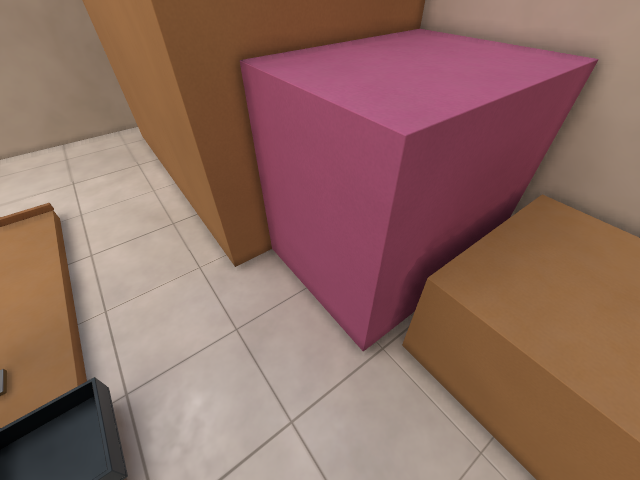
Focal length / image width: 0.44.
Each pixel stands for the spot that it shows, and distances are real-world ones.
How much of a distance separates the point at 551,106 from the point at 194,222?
119.6 cm

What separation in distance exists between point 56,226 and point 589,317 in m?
1.654

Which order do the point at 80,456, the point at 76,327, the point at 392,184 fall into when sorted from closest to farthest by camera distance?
the point at 392,184 < the point at 80,456 < the point at 76,327

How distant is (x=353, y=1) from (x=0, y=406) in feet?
4.256

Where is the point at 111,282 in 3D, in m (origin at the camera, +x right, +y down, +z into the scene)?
(-0.706, 0.144, 1.003)

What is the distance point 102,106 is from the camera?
5.774 ft

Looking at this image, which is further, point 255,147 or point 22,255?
point 22,255

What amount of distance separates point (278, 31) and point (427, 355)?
34.11 inches

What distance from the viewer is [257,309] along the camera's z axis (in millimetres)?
920

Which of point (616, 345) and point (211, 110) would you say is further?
point (211, 110)

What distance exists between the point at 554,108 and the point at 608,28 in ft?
0.591

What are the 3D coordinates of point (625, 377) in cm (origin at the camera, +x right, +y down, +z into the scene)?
(48.9, 22.0, 47.4)

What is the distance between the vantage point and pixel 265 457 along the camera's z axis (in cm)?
64.8

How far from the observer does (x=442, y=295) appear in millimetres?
610

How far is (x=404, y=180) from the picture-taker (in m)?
0.449

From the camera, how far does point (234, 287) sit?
0.983 m

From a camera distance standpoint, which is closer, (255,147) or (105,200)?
(255,147)

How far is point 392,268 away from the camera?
0.612m

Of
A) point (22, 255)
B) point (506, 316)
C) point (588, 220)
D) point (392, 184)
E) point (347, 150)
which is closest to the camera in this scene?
point (392, 184)

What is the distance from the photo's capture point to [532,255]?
66.7cm

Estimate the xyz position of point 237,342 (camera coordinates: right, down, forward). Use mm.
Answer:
(-235, 292, 842)

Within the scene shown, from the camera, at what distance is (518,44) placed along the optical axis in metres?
0.761

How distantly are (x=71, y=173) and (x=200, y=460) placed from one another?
1.566m
